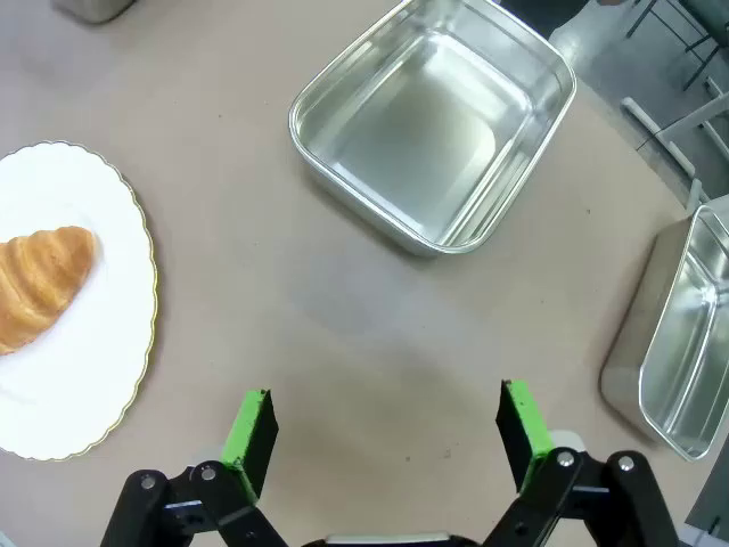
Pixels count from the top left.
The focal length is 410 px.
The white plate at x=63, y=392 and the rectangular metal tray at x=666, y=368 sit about 459 mm from each other.
